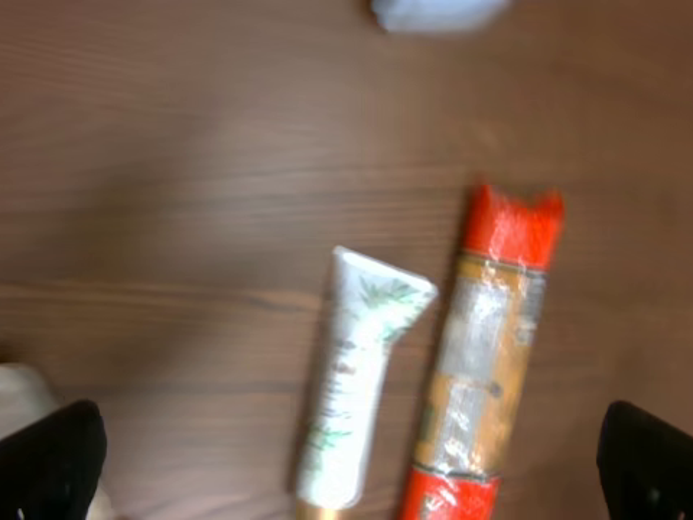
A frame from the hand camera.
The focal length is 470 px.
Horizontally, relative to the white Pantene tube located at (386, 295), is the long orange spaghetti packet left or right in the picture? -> Right
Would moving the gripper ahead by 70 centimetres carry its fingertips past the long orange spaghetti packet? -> Yes
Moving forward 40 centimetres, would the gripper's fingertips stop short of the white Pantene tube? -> No
